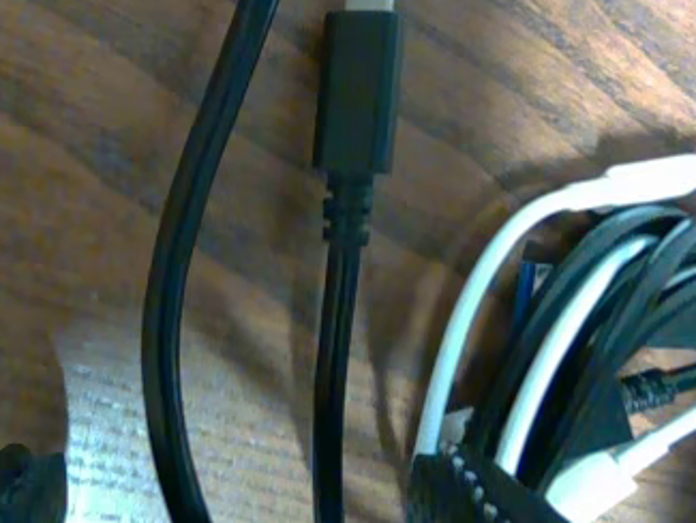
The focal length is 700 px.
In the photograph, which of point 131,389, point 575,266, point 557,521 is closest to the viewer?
point 557,521

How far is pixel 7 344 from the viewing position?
0.089 metres

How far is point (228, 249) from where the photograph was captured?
10.0 cm

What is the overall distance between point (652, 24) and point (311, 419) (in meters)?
0.087

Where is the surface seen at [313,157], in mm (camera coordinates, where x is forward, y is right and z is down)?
(99, -5, -15)

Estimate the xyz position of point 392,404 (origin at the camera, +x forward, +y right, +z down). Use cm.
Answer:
(12.1, 0.7, 2.4)

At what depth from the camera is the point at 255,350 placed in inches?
4.19

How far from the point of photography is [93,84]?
85 mm

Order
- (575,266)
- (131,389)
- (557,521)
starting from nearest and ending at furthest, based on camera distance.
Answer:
(557,521) < (131,389) < (575,266)

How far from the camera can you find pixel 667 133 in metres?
0.131

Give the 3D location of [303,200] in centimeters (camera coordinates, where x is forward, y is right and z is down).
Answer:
(10.3, -0.7, -0.9)

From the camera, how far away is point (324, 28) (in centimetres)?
9.7

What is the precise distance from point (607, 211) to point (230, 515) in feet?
0.268

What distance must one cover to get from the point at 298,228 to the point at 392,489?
0.052 meters

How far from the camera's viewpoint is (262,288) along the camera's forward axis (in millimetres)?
104

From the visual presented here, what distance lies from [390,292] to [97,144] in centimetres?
5.2

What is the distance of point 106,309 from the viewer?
94 mm

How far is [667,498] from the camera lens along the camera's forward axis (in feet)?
0.525

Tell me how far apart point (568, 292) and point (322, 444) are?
47 millimetres

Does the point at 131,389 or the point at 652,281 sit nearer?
the point at 131,389

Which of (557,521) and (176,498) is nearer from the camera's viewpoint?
(557,521)

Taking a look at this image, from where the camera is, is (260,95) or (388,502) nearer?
(260,95)

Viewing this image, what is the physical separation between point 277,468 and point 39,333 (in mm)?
45
